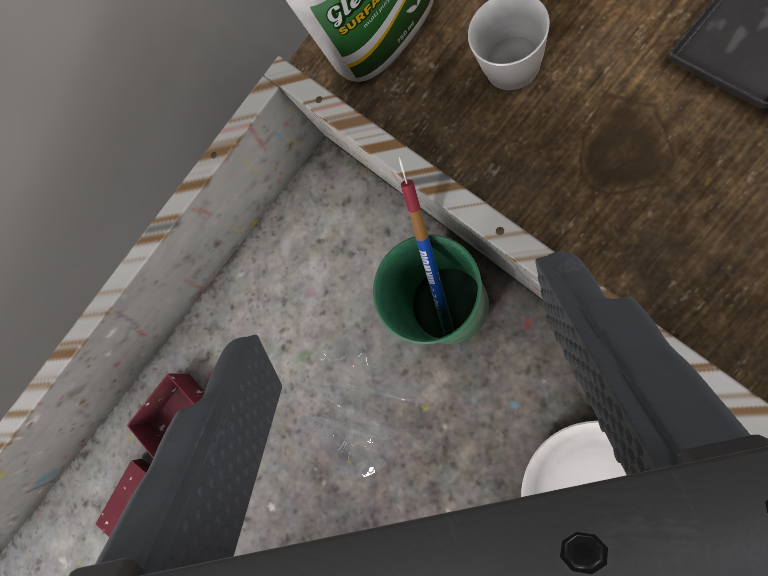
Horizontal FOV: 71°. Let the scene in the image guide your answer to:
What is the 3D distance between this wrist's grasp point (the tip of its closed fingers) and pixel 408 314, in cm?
18.6

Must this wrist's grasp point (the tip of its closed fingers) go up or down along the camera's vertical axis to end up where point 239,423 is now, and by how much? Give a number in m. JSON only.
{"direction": "down", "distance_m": 0.022}

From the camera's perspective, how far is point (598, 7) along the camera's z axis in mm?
395

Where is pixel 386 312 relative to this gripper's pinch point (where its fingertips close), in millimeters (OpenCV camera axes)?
(-3, 3, 150)

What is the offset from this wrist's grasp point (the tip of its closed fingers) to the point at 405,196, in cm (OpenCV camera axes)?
(0.6, -5.6, 11.5)

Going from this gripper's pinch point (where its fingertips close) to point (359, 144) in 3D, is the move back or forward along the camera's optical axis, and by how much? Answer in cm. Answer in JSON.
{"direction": "forward", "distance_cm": 16.2}

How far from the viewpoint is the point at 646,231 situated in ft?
1.182

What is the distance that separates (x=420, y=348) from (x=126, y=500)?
245 millimetres

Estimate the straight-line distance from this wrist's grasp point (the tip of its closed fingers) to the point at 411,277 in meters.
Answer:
0.186

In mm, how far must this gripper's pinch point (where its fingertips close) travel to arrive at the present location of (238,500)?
62

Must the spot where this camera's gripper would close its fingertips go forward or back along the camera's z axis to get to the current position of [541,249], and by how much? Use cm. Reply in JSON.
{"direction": "forward", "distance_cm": 12.1}

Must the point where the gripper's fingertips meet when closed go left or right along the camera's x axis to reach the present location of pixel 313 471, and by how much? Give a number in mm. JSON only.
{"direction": "left", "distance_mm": 53}

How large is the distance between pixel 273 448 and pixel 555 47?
35.6 cm

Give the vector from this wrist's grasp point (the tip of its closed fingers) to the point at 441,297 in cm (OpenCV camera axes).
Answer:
(2.9, -0.5, 16.4)

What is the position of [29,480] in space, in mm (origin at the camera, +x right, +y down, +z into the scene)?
(-267, 145, 405)

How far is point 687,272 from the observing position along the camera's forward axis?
34.9 centimetres

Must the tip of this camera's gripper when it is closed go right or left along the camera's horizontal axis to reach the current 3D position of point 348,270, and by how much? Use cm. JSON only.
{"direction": "left", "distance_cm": 3.0}

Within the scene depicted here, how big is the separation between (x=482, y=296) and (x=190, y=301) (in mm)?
234

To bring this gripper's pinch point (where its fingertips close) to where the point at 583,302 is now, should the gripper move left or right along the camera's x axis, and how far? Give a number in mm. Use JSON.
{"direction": "right", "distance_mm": 39}

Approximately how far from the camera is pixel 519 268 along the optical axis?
0.290 metres
